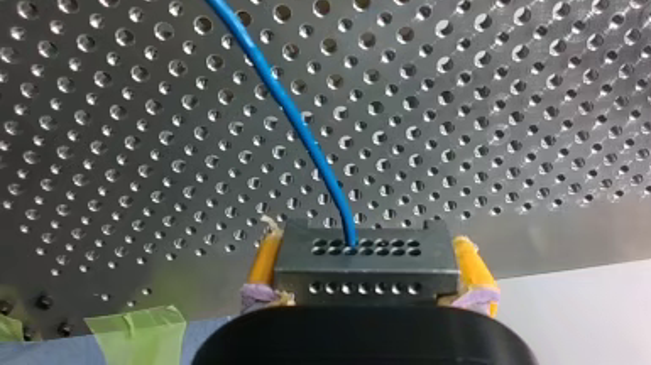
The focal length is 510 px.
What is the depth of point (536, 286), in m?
0.40
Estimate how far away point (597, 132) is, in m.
0.31
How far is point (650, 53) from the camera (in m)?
0.28
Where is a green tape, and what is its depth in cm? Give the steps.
Position in the image: (137, 335)
Edges: (95, 335), (183, 335)
Size in the image = 183 − 95 = 88 px
Actual size ≈ 6.7 cm
Depth = focal length × actual size ÷ size in the image = 510 × 6.7 ÷ 88 = 38.8 cm
